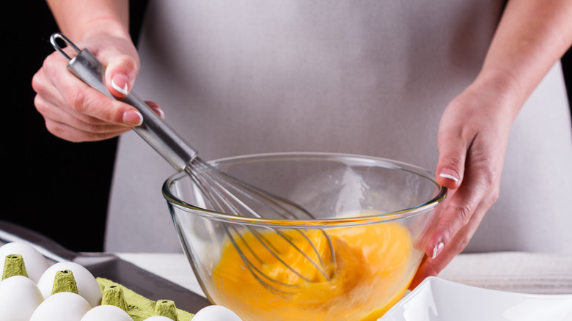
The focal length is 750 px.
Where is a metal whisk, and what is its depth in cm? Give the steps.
Location: (222, 189)
Opposite edges: (50, 37), (328, 279)
Apparent span = √((328 - 50)² + (279 - 37)²) = 369 px
Physical span ≈ 30.3 cm
Distance = focal length × physical span / apparent span = 750 × 30.3 / 369 = 61.6 cm
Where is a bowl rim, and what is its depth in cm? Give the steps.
Location: (311, 222)
Opposite edges: (163, 196), (445, 189)
Apparent span = √((445 - 163)² + (196 - 189)²) = 282 px
Physical span ≈ 20.5 cm
Distance = focal length × physical span / apparent span = 750 × 20.5 / 282 = 54.5 cm
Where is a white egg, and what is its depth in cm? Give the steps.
Location: (81, 281)
Opposite edges: (42, 274), (100, 289)
Apparent span = √((100 - 42)² + (289 - 274)²) = 60 px
Physical span ≈ 4.4 cm
Distance = focal length × physical span / apparent span = 750 × 4.4 / 60 = 55.0 cm
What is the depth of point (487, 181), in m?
0.657
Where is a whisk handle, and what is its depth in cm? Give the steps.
Location: (150, 118)
Opposite edges: (52, 34), (188, 162)
Apparent span = √((188 - 52)² + (162 - 34)²) = 187 px
Physical span ≈ 15.3 cm
Distance = focal length × physical span / apparent span = 750 × 15.3 / 187 = 61.4 cm
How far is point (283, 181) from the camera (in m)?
0.706
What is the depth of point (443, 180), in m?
0.607
